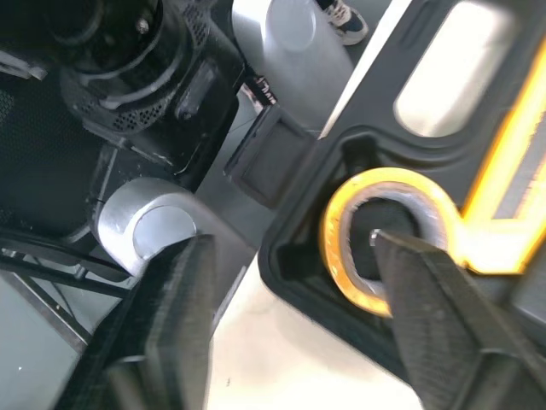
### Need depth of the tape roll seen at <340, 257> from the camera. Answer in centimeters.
From where the picture was taken, the tape roll seen at <340, 257> is about 12.1 cm away.

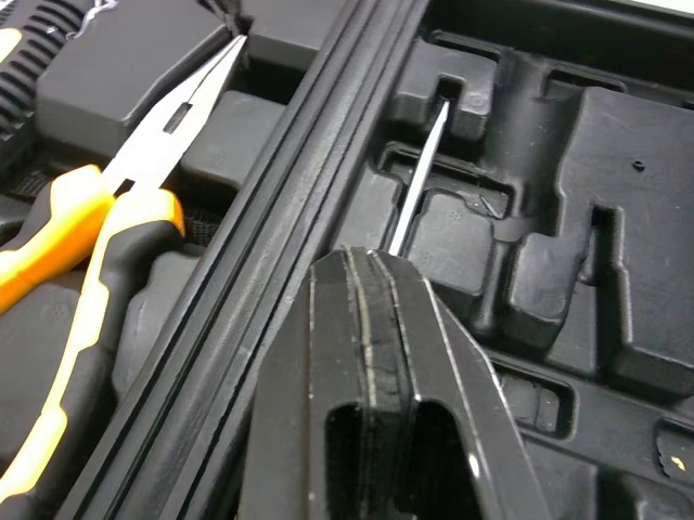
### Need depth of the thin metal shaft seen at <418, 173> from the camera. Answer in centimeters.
From where the picture was taken, the thin metal shaft seen at <418, 173> is about 13.1 cm away.

